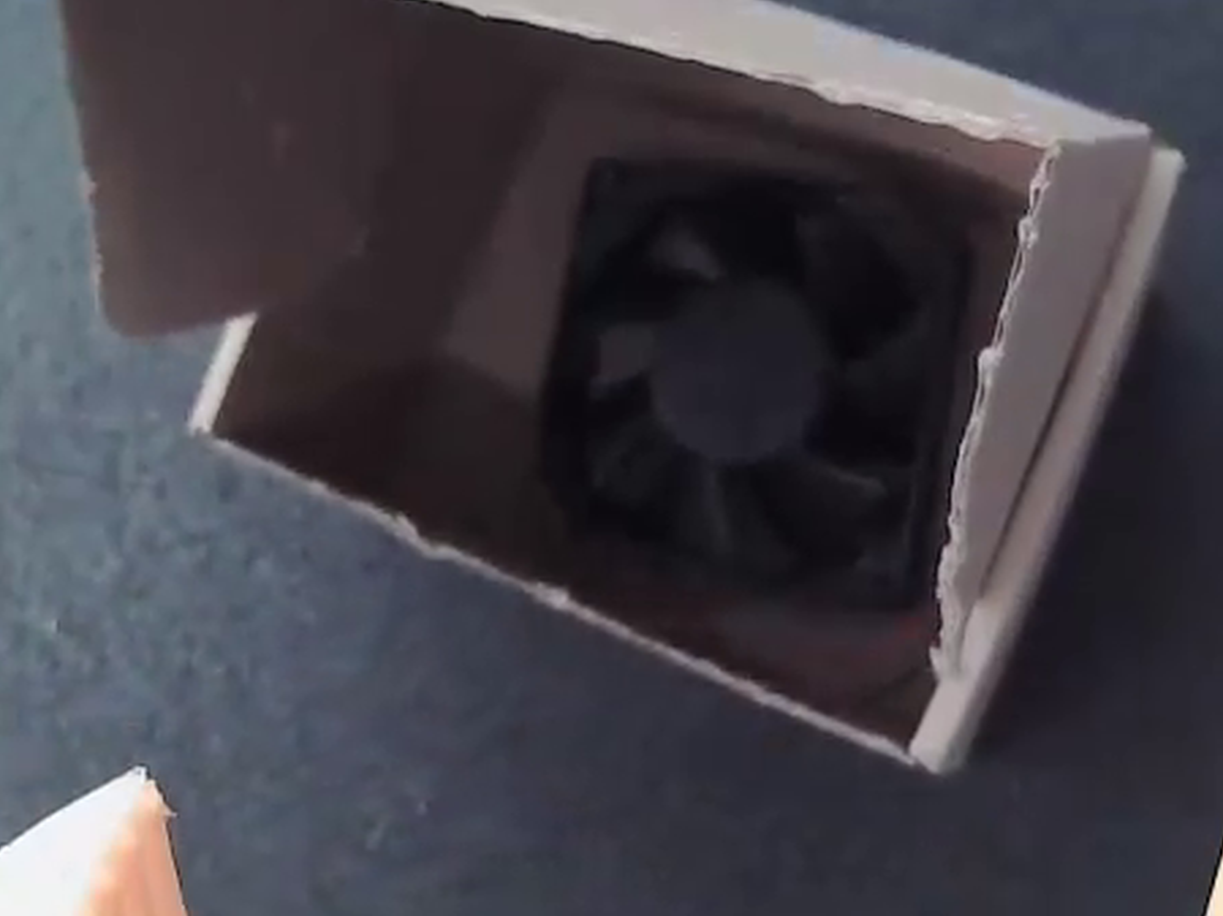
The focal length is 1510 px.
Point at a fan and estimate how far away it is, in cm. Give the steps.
Position in the image: (748, 381)
Edges: (720, 573), (797, 178)
Size in the image = sqrt((797 - 720)^2 + (573 - 178)^2) = 402 px
Actual size ≈ 9.5 cm
Distance = focal length * actual size / size in the image = 1510 * 9.5 / 402 = 35.7 cm
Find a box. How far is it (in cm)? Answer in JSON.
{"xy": [354, 129], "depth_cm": 30.9}
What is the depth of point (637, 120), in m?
0.381
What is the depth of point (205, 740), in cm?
40.3
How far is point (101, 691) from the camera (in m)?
0.413
